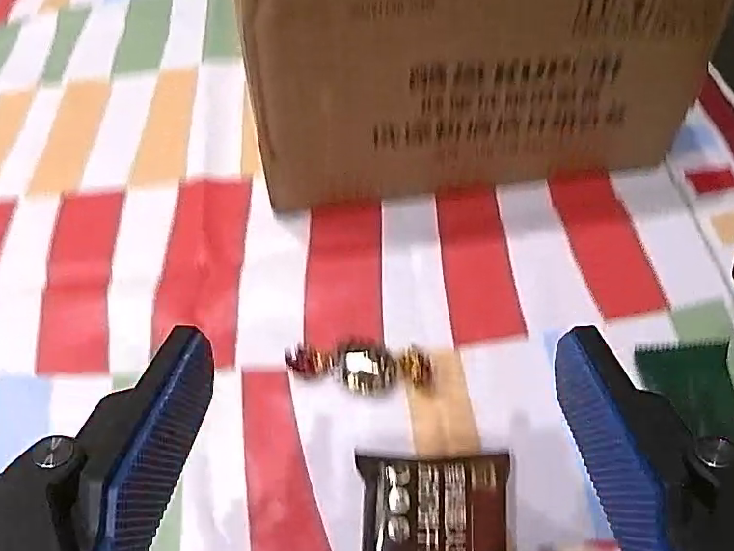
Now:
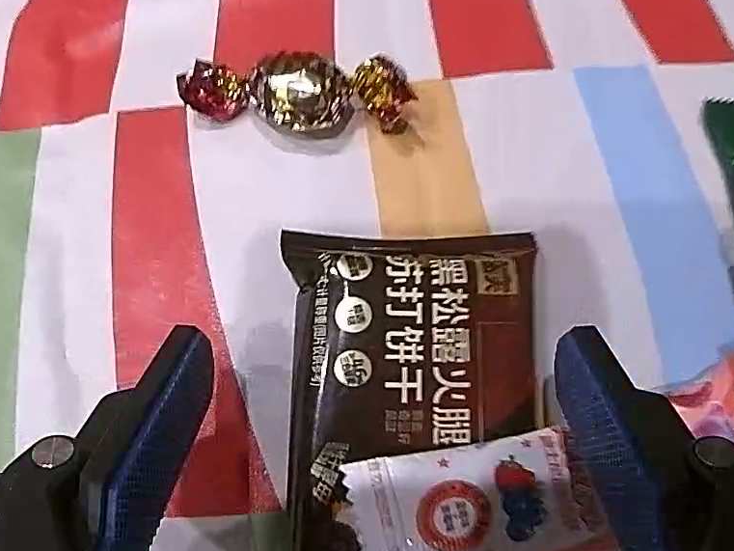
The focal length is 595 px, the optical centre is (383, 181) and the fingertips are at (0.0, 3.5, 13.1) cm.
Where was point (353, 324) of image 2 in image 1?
[398, 505]
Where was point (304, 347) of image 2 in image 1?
[369, 519]
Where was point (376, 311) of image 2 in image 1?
[412, 497]
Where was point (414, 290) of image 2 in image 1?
[434, 484]
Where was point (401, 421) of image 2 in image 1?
out of view
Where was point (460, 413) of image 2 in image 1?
out of view
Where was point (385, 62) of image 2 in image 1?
[416, 349]
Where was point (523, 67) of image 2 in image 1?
[507, 335]
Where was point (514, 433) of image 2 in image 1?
out of view
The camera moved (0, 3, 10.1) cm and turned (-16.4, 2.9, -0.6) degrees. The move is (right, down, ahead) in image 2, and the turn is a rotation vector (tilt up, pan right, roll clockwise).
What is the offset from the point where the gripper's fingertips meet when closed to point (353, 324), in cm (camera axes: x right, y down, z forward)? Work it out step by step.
In image 1: (398, 505)
Lens distortion: too large to triangulate
Depth ≈ 12.6 cm
Right of the camera = (x - centre x) · depth / focal length = (353 - 383) · 12.6 / 595 = -0.6 cm
Down from the camera = (y - centre y) · depth / focal length = (324 - 181) · 12.6 / 595 = 3.0 cm
Offset = (right, down, depth) - fingertips = (-0.6, 3.0, 12.6) - (0.0, 3.5, 13.1) = (-0.6, -0.5, -0.5) cm
Between the fingers? yes
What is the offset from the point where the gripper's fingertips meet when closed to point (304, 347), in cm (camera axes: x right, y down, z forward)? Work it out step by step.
In image 1: (369, 519)
Lens distortion: large, but it has little effect on this depth
With the camera's turn undone = (369, 519) rotated by (16.4, -2.9, 0.6) degrees = (339, 321)
Shift in x = 339 - 304 = 35 px
Pixels from centre = 339 - 383 = -44 px
Depth = (focal length · move right - pixels from centre · move ahead) / shift = (595 · 0 - (-44) · 10.1) / 35 = (0 - (-444.4)) / 35 = 444.4 / 35 = 12.7 cm
Right of the camera ≈ -1.8 cm
Down from the camera ≈ 3.7 cm
Offset = (right, down, depth) - fingertips = (-1.8, 3.7, 12.7) - (0.0, 3.5, 13.1) = (-1.8, 0.2, -0.4) cm
Between the fingers? yes
